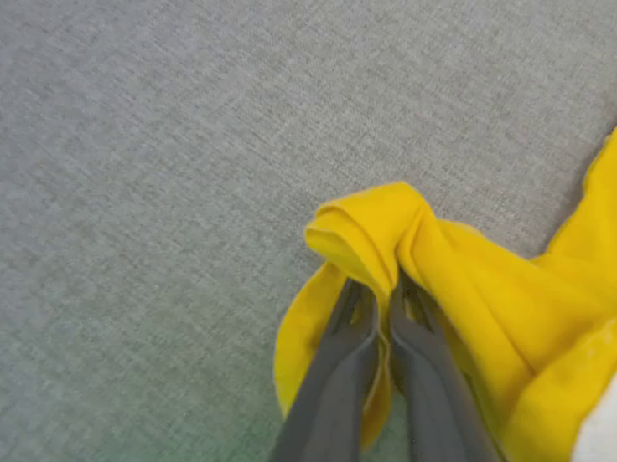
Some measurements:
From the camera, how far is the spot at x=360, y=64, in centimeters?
13.3 centimeters.
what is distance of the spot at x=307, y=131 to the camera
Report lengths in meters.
0.123 meters.
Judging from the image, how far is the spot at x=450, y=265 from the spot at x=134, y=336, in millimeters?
78 millimeters.
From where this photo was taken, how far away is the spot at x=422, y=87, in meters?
0.130 meters.
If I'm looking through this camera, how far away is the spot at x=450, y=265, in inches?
3.9 inches.
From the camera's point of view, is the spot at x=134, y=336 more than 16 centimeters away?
No.
